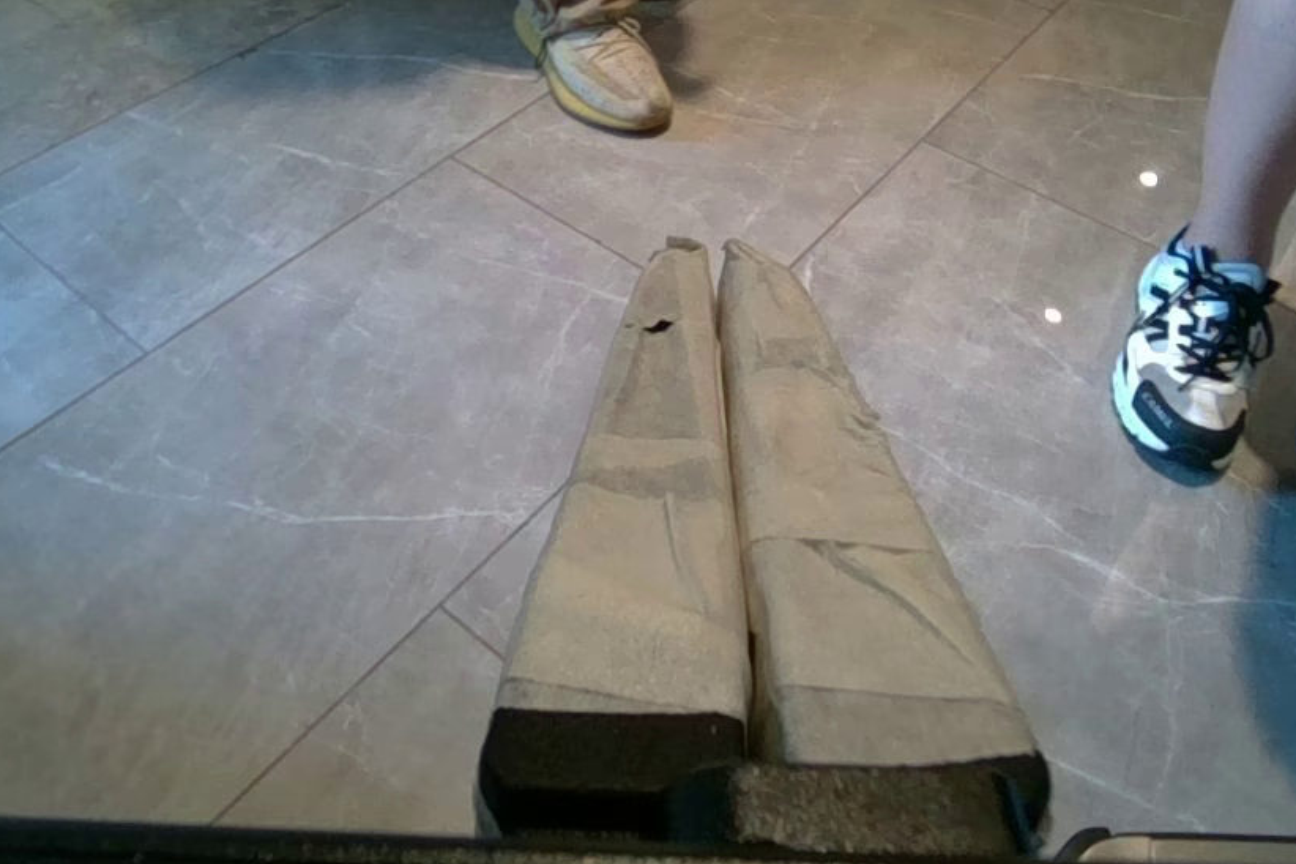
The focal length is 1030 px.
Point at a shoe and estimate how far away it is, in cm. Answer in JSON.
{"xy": [1199, 342], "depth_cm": 93.4}
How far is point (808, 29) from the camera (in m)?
1.45
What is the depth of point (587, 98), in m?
1.26
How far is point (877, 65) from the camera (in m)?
1.39
